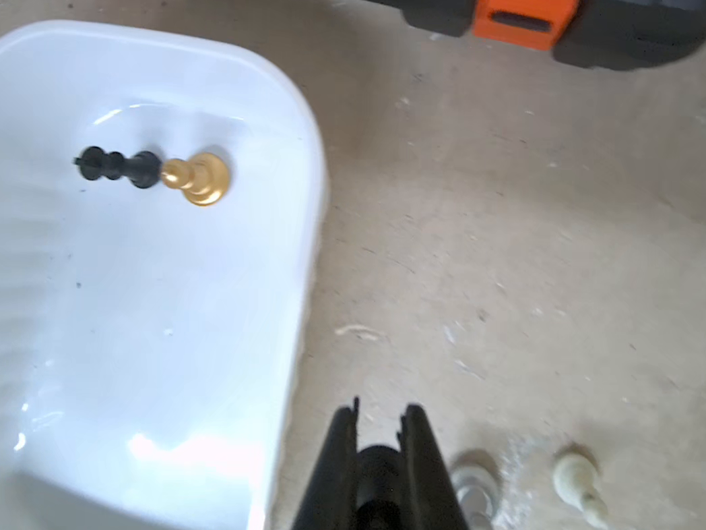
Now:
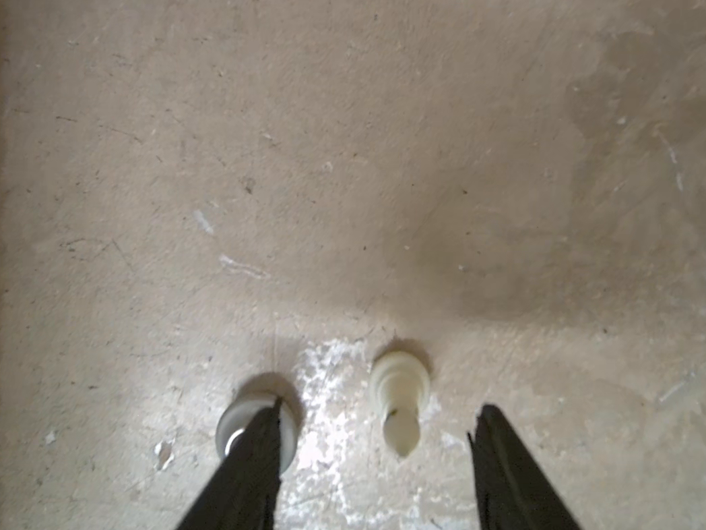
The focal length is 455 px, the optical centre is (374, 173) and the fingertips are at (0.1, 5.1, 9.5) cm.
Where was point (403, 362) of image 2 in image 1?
[580, 461]
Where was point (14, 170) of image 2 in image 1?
[330, 277]
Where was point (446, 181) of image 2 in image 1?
[620, 337]
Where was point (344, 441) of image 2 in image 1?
[527, 511]
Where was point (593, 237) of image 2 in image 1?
out of view
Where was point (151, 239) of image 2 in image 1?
[412, 339]
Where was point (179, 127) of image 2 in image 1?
[440, 268]
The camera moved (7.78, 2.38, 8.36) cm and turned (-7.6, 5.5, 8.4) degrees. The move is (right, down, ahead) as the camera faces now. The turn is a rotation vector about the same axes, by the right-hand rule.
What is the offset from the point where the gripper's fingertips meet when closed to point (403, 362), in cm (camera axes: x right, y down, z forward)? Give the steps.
Same point in image 1: (580, 461)
Lens distortion: small
Without the rotation = (580, 461) rotated by (7.6, -5.5, -8.4) degrees = (549, 348)
Disparity in x = 549 − 403 = 146 px
Pixels from centre = 549 − 374 = 175 px
Depth = (focal length × move right − pixels from centre × move ahead) ÷ disparity = (455 × 7.78 − 175 × 8.36) ÷ 146 = (3539.9 − 1463) ÷ 146 = 2076.9 ÷ 146 = 14.2 cm
Right of the camera ≈ 0.9 cm
Down from the camera ≈ 5.5 cm
From the fingertips = (right, down, depth) − fingertips = (0.9, 5.5, 14.2) − (0.1, 5.1, 9.5) = (0.8, 0.4, 4.7) cm
Between the fingers? no
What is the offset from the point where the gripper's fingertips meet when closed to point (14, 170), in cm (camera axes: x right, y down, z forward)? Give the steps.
Same point in image 1: (330, 277)
Lens distortion: small
Without the rotation = (330, 277) rotated by (7.6, -5.5, -8.4) degrees = (298, 224)
Disparity in x = 298 − 14 = 284 px
Pixels from centre = 298 − 374 = -76 px
Depth = (focal length × move right − pixels from centre × move ahead) ÷ disparity = (455 × 7.78 − (-76) × 8.36) ÷ 284 = (3539.9 − (-635.36)) ÷ 284 = 4175.26 ÷ 284 = 14.7 cm
Right of the camera = (x − centre x) × depth ÷ focal length = (14 − 374) × 14.7 ÷ 455 = -11.6 cm
Down from the camera = (y − centre y) × depth ÷ focal length = (170 − 173) × 14.7 ÷ 455 = -0.1 cm
From the fingertips = (right, down, depth) − fingertips = (-11.6, -0.1, 14.7) − (0.1, 5.1, 9.5) = (-11.7, -5.2, 5.2) cm
Between the fingers? no
